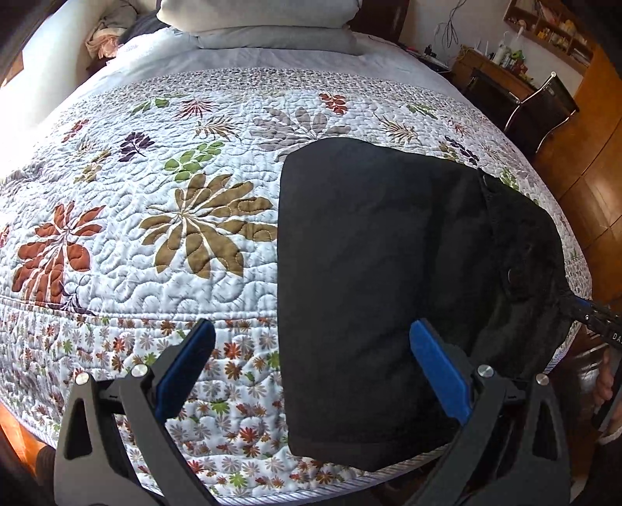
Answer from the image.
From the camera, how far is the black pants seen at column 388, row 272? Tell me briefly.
13.8 centimetres, roughly.
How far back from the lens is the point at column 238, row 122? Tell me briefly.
34.0 centimetres from the camera.
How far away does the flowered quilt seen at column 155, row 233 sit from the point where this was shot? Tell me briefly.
Maybe 19.8 centimetres.
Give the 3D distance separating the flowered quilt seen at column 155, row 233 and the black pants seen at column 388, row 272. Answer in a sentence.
My estimate is 21.2 centimetres.
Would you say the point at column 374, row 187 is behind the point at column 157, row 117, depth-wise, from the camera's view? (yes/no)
no
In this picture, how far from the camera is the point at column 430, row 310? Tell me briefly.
13.2 centimetres or so.
